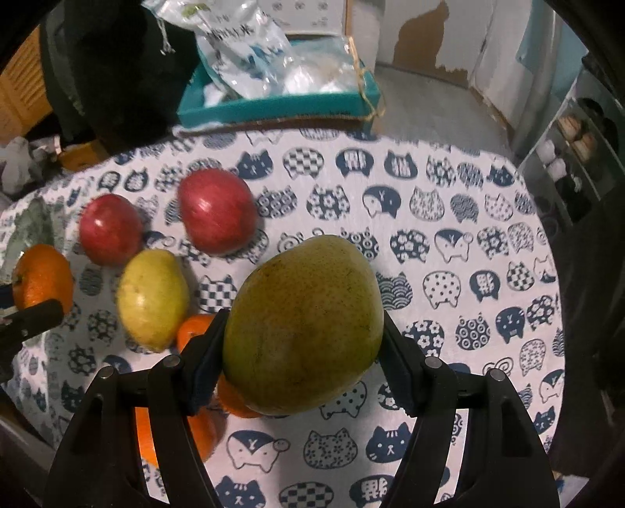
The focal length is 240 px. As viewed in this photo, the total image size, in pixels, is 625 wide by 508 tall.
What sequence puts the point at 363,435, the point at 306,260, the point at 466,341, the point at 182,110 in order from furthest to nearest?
the point at 182,110 → the point at 466,341 → the point at 363,435 → the point at 306,260

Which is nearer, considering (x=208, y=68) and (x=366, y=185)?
(x=366, y=185)

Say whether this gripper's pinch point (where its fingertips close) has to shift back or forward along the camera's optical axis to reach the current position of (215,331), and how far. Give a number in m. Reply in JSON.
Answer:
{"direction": "back", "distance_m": 0.037}

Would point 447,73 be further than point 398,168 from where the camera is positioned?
Yes

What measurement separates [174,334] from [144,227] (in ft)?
0.43

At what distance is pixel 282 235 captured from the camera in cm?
21.9

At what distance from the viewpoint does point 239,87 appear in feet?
1.16

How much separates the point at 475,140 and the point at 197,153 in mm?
1191

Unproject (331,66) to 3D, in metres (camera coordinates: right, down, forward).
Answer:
(0.051, -0.324, 0.325)

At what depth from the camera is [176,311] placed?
0.502 ft

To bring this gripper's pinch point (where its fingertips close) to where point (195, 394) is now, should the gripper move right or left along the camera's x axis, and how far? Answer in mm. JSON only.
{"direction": "left", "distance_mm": 36}

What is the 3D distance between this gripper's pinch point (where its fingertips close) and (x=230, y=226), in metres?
0.09

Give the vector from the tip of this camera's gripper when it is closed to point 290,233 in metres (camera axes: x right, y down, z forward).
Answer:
(-0.012, -0.054, 0.090)

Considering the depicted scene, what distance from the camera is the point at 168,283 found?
15.3 cm

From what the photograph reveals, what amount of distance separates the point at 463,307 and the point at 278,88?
0.42m

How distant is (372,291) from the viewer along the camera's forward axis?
9.2cm

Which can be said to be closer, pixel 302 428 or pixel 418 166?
pixel 302 428

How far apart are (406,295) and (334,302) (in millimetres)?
141

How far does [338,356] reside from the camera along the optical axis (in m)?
0.08

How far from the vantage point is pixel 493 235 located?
202 millimetres

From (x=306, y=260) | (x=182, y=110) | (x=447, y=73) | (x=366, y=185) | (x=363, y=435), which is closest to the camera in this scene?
(x=306, y=260)

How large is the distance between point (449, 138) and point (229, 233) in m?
1.07

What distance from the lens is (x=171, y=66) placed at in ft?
1.14

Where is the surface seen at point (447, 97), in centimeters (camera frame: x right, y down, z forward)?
(83.1, -88.7, 98.1)

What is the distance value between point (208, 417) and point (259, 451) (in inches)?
1.90

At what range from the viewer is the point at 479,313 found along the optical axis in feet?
0.59

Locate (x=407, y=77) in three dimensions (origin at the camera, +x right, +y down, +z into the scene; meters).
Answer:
(0.620, -1.032, 1.046)
